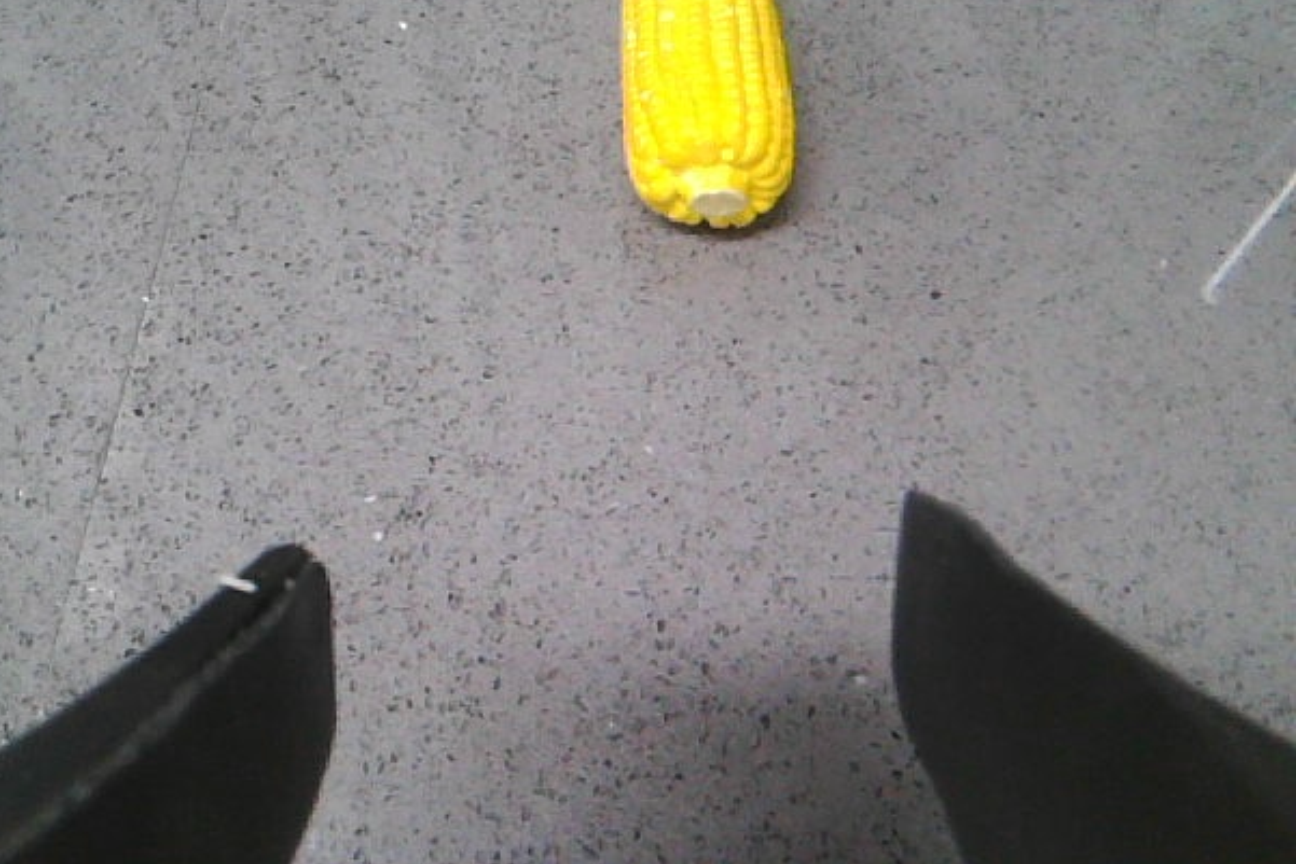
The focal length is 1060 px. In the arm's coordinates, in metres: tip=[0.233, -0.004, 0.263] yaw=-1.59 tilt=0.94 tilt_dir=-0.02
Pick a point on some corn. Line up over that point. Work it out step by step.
Corn: at (704, 57)
Going straight down, the gripper lands at: (630, 832)
Offset right in the image ≈ 0.026 m
Offset up in the image ≈ 0.201 m
Image right, in the arm's axes = (cos(yaw), sin(yaw)) = (cos(-1.59), sin(-1.59)) = (-0.019, -1.000)
Image up, in the arm's axes = (-sin(yaw), cos(yaw)) = (1.000, -0.019)
Move = offset right × image right + offset up × image up = 0.026 × (-0.019, -1.000) + 0.201 × (1.000, -0.019) = (0.201, -0.030) m
Goal = tip + move = (0.233, -0.004) + (0.201, -0.030) = (0.434, -0.034) m
Length of the move = √(0.201² + (-0.030)²) = 0.203 m
Lined up to begin with (within 0.02 m)? 0.203 ≥ 0.02, so no
